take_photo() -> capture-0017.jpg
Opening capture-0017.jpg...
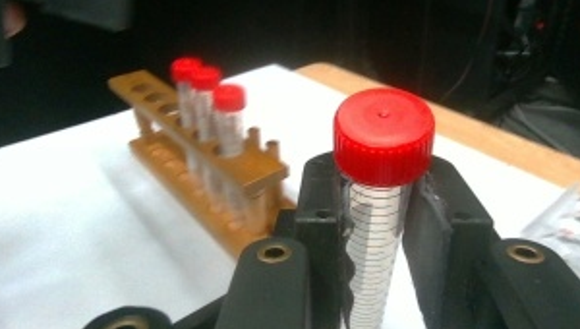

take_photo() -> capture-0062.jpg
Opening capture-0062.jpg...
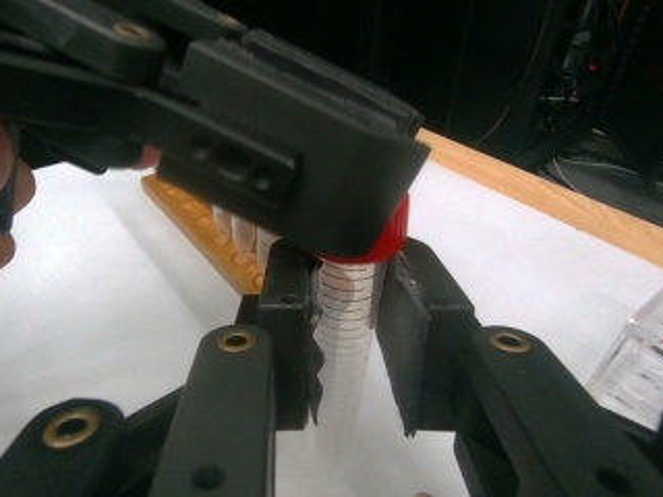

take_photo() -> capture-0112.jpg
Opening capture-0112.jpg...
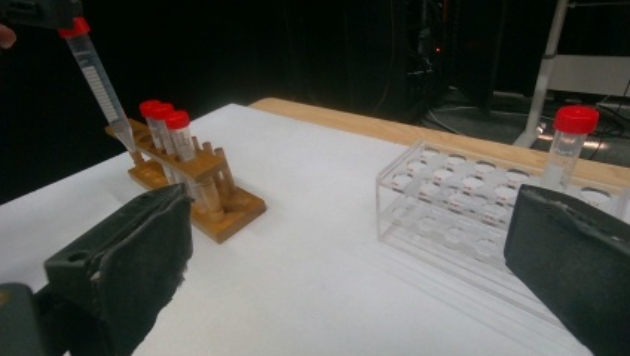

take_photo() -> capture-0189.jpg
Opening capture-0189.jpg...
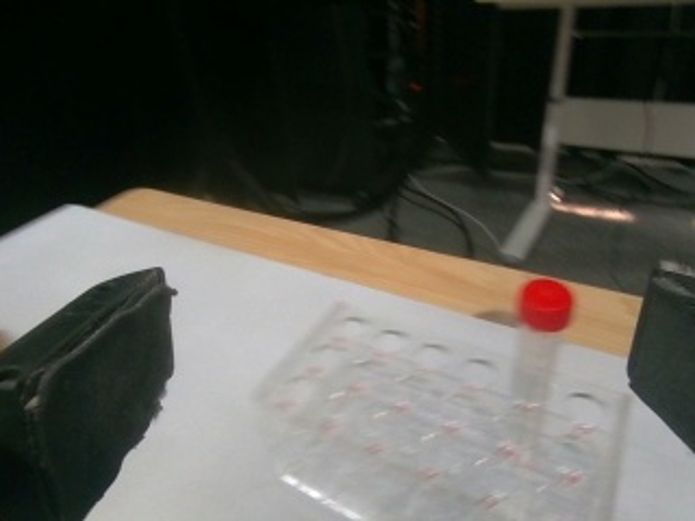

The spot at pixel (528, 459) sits 189 millimetres from the camera.
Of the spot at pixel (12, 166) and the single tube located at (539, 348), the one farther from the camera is the spot at pixel (12, 166).
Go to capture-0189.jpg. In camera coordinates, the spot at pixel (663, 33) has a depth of 1413 millimetres.
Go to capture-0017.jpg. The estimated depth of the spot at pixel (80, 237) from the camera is 364 millimetres.
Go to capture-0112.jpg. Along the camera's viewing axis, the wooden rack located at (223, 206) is 362 millimetres out.
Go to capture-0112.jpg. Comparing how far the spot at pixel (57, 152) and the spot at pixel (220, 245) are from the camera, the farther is the spot at pixel (57, 152).
